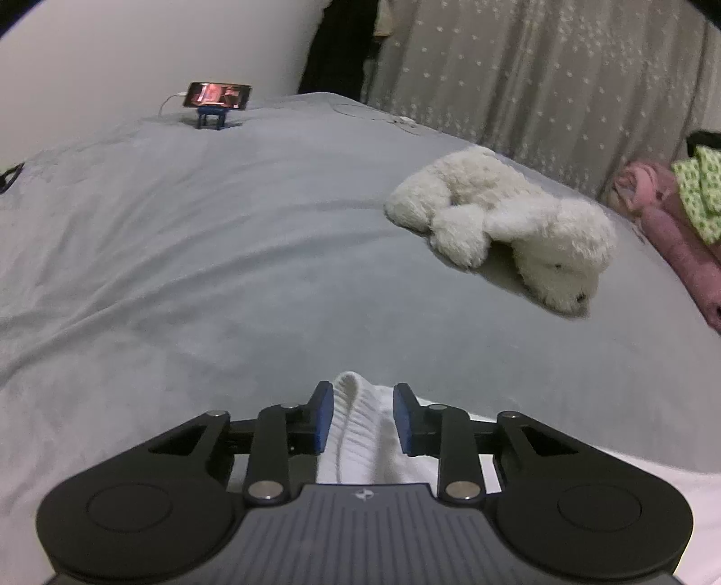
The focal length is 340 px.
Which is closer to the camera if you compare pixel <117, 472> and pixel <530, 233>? Pixel <117, 472>, by the look of it.
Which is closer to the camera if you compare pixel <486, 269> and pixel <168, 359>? Pixel <168, 359>, by the look of it.
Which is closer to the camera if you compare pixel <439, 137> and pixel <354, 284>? Pixel <354, 284>, by the look of it.
